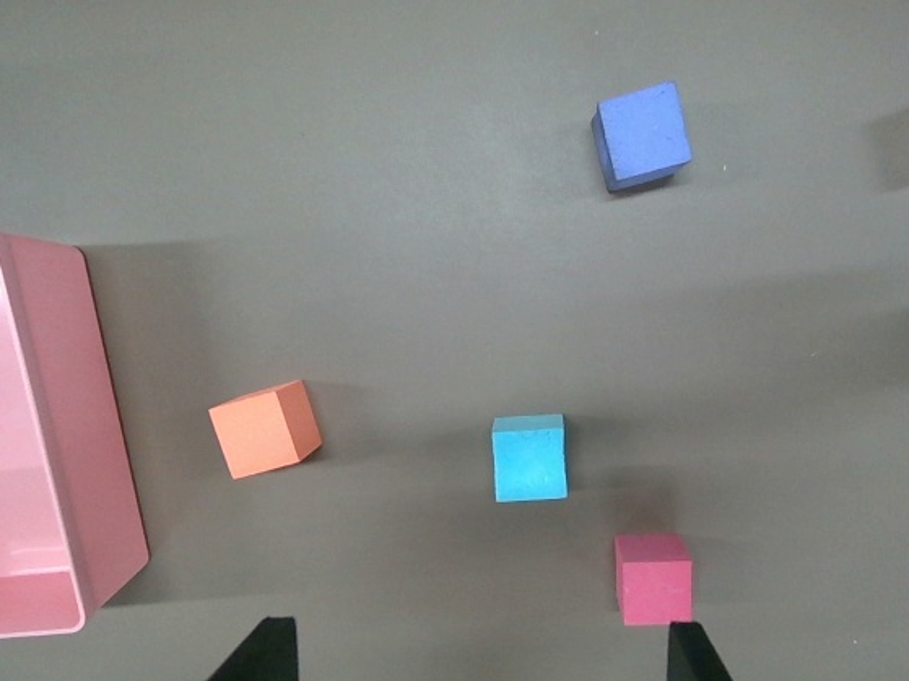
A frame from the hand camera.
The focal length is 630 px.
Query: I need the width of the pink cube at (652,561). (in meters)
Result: Approx. 0.062 m
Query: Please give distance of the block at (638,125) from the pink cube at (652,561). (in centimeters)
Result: Approx. 34.4 cm
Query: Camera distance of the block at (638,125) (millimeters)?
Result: Approx. 464 mm
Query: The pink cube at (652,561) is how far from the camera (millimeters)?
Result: Approx. 525 mm
